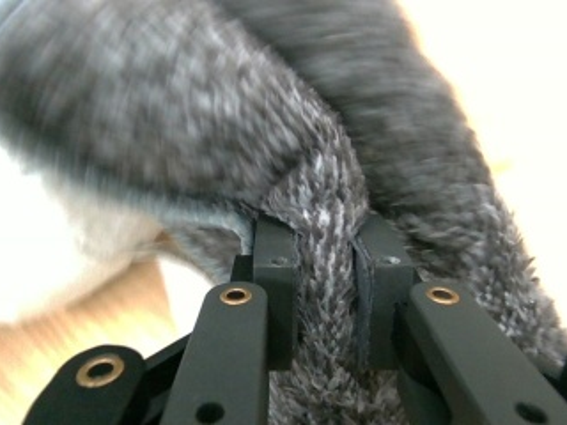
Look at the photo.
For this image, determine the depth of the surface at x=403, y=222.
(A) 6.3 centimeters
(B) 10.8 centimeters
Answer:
(B) 10.8 centimeters
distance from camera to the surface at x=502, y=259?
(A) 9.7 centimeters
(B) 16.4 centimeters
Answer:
(A) 9.7 centimeters
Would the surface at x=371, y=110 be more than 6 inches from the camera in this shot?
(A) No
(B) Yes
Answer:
(A) No
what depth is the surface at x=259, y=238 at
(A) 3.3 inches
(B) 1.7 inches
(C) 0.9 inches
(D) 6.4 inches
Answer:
(A) 3.3 inches
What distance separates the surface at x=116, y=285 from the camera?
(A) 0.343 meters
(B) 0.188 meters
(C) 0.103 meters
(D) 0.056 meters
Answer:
(B) 0.188 meters
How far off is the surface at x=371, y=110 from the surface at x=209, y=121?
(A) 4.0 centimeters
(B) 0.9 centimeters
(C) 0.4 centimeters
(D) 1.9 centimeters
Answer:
(A) 4.0 centimeters
